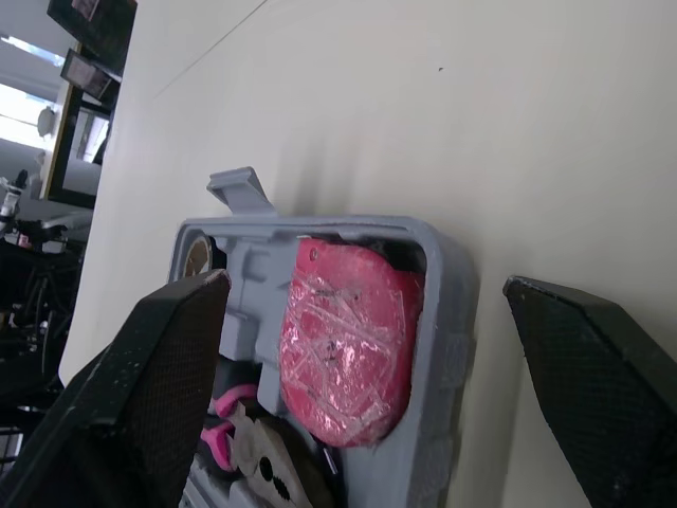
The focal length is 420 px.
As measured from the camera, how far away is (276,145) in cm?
20.7

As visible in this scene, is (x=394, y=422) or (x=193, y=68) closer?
(x=394, y=422)

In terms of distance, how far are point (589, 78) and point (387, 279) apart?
2.63 inches

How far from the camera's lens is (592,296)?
0.081 metres

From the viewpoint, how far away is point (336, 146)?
0.547 ft

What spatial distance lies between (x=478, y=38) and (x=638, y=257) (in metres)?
0.078

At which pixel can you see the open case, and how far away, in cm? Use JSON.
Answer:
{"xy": [453, 340], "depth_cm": 9.9}

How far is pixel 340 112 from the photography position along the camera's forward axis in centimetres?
16.9

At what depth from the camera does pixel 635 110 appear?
3.40 inches

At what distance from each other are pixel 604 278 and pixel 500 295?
2.4 centimetres

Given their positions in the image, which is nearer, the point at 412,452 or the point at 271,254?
the point at 412,452

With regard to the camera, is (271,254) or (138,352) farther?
(271,254)

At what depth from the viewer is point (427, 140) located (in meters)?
0.130

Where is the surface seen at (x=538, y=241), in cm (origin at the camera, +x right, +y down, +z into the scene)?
(4.7, -0.3, 9.6)

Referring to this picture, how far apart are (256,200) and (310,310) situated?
2.15 inches

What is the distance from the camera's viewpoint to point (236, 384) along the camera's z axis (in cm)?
17.2

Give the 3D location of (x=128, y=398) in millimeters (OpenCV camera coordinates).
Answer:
(-29, 19, 56)

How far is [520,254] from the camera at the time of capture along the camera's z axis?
0.099 metres
